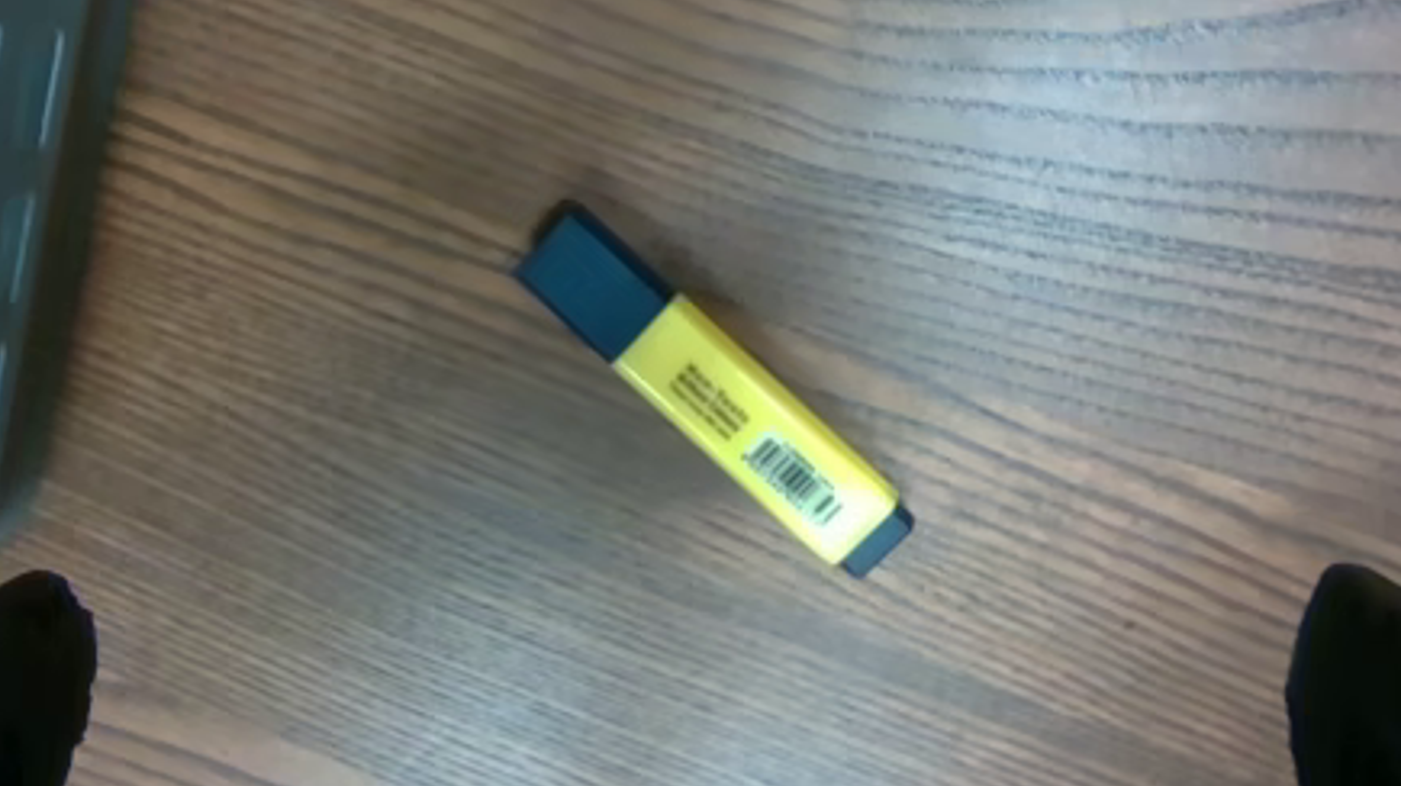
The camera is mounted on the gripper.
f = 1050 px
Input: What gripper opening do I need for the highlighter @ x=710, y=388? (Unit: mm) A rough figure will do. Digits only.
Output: 23
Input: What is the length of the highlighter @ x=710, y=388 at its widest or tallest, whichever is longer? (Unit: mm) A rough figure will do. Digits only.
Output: 116
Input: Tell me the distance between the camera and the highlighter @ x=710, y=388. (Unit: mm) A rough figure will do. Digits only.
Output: 252
